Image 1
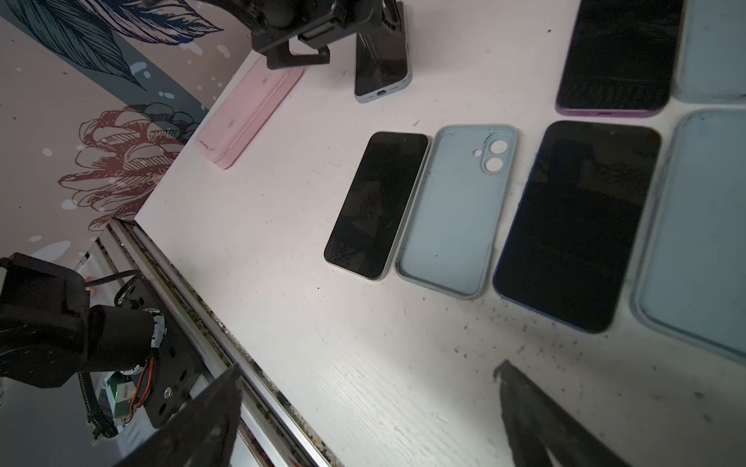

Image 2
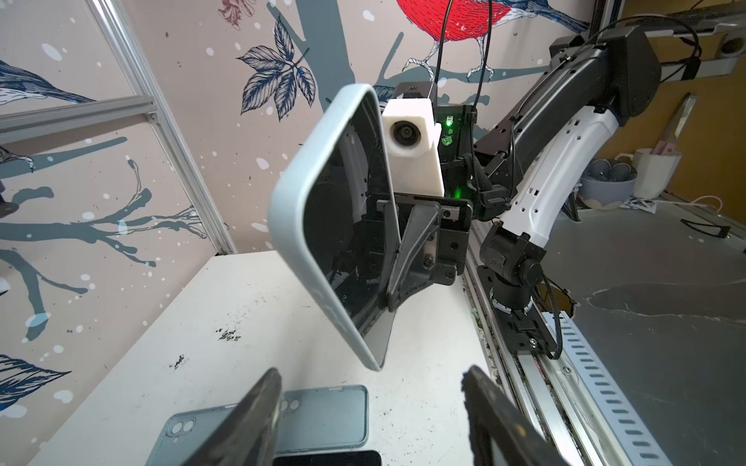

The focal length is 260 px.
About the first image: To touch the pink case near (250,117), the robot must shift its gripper 184 mm left, 54 mm up and 356 mm forward.
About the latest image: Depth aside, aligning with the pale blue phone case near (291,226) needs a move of 20 mm left and 59 mm up.
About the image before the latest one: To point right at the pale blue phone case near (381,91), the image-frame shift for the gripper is up.
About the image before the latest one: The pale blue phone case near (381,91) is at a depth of 321 mm.
